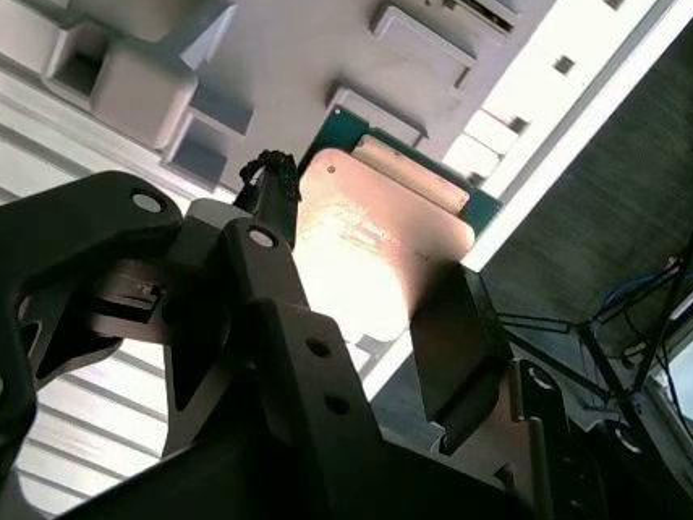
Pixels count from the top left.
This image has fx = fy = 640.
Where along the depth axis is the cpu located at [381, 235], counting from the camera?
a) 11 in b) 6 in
b) 6 in
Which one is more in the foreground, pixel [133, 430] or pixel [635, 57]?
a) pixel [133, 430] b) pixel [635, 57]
b) pixel [635, 57]
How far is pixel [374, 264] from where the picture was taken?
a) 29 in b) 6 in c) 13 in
b) 6 in
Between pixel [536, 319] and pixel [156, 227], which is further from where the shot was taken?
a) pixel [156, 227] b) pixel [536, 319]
b) pixel [536, 319]
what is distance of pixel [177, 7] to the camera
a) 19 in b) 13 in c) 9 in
b) 13 in
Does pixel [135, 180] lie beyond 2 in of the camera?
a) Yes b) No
a) Yes
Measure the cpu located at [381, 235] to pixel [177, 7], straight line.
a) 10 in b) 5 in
a) 10 in
